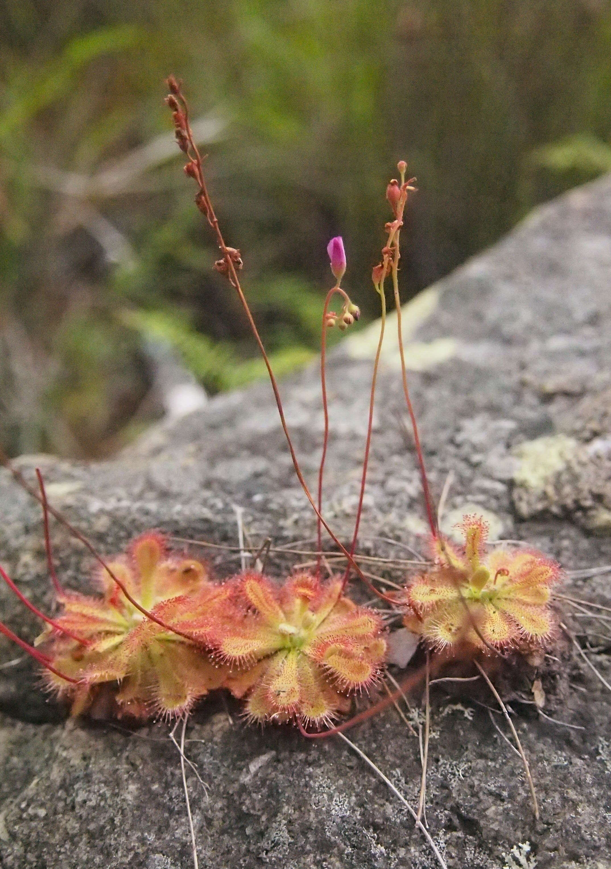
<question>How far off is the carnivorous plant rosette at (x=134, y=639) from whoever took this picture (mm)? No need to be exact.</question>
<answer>~168 mm</answer>
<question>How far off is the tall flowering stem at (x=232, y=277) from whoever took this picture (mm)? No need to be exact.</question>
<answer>~156 mm</answer>
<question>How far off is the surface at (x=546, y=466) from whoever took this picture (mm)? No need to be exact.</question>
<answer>~203 mm</answer>
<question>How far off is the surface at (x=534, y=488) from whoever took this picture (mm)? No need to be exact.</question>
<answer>~199 mm</answer>
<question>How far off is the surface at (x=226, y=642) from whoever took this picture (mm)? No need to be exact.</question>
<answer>~164 mm</answer>
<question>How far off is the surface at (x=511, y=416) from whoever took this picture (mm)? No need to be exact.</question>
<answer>~226 mm</answer>
